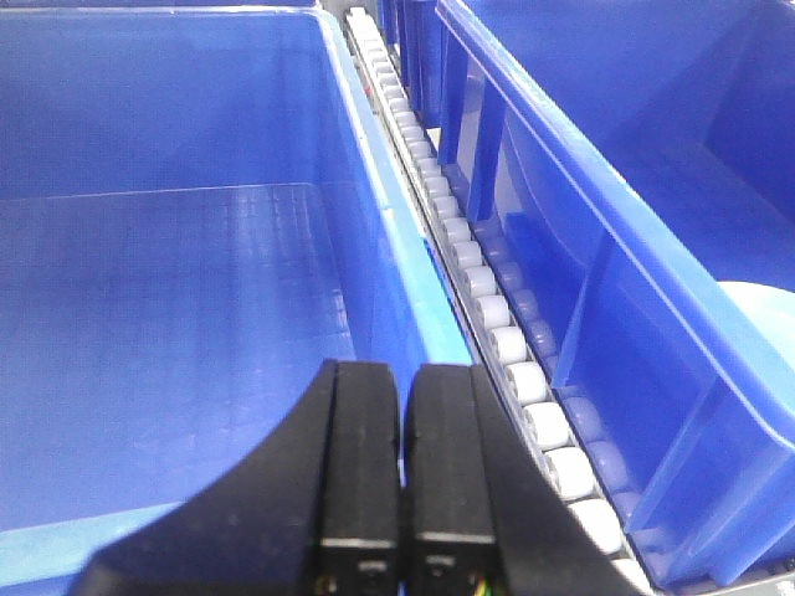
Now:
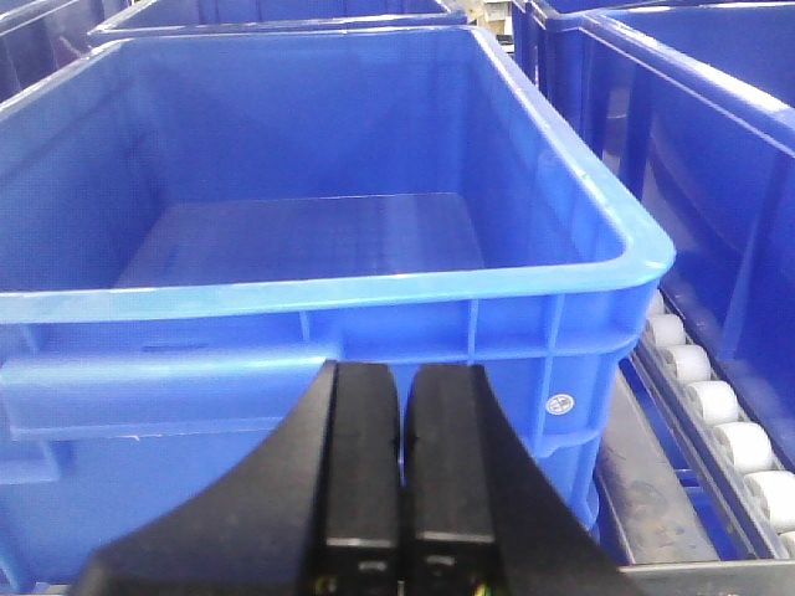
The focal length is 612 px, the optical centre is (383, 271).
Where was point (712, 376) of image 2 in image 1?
[547, 398]
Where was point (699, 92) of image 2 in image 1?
[543, 134]
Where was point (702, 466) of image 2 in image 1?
hidden
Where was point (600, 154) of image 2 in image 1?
[455, 145]
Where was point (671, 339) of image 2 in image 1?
[512, 354]
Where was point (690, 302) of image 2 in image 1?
[531, 313]
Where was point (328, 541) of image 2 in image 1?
on the gripper
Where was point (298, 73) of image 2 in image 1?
[120, 57]
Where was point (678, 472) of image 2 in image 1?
hidden
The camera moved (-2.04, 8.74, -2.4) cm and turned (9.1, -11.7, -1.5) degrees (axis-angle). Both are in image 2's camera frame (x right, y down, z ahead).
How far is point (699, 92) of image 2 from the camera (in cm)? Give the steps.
In image 1: (543, 134)
Lens distortion: small
Without the rotation = (543, 134) rotated by (-9.1, 11.7, 1.5) degrees = (683, 233)
Parallax in y = 233 - 92 = 141 px
Pixels from centre = 233 - 271 = -38 px
Depth = (focal length × move down - pixels from centre × move ahead) / parallax = (612 × 8.74 - (-38) × (-2.4)) / 141 = (5348.88 - 91.2) / 141 = 5257.68 / 141 = 37.3 cm
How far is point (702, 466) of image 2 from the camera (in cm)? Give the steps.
In image 1: hidden, so can't triangulate
Depth by eye ≈ 35.1 cm
